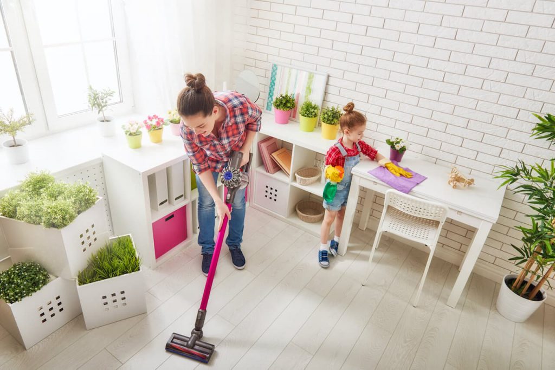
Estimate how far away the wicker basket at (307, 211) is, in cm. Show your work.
Endpoints: (295, 211), (324, 211)
Real span ~ 23.7 cm
Span in pixels = 324 - 295 = 29 px
Focal length ~ 390 px
Distance = focal length * real span / span in pixels = 390 * 23.7 / 29 = 318.7 cm
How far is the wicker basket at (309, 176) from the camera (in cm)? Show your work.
Endpoints: (294, 175), (321, 175)
Real span ~ 20.5 cm
Span in pixels = 321 - 294 = 27 px
Distance = focal length * real span / span in pixels = 390 * 20.5 / 27 = 296.1 cm
